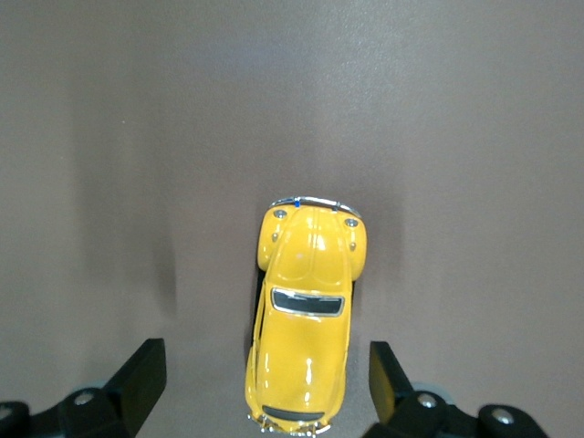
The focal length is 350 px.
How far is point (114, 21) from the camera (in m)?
0.16
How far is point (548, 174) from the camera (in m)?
0.17
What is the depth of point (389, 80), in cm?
16.1
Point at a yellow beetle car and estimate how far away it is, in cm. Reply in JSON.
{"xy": [313, 237], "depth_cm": 14.2}
